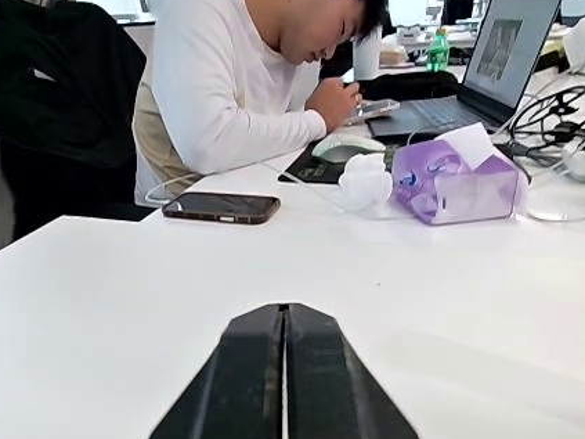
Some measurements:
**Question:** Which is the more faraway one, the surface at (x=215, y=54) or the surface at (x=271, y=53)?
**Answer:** The surface at (x=271, y=53).

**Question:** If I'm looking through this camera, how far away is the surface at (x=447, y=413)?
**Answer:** Depth: 23.7 cm.

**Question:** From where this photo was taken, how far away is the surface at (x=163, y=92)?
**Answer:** I'd say 76.4 cm.

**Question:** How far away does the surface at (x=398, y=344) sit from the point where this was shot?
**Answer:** 29.7 cm.

